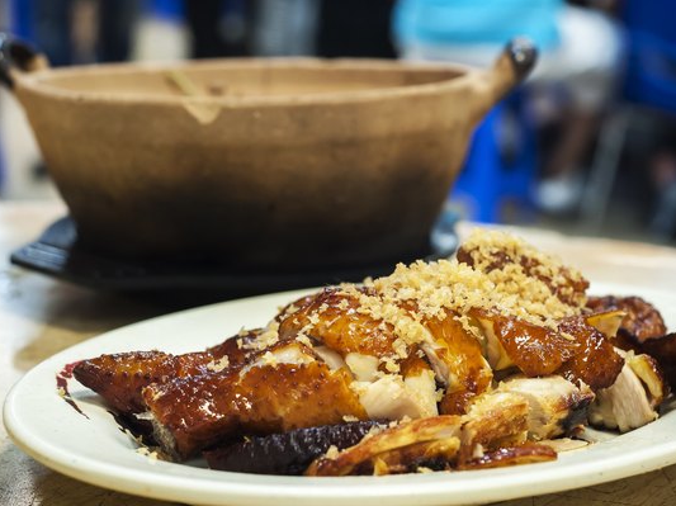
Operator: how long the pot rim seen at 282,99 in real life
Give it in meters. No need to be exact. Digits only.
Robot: 0.22
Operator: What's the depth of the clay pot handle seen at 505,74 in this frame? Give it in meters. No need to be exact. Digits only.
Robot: 0.80
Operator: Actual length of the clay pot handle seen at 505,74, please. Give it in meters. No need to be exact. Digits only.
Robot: 0.05
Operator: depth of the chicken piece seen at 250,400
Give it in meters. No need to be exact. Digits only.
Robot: 0.55
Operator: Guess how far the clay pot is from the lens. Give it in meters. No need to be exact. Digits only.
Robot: 0.72
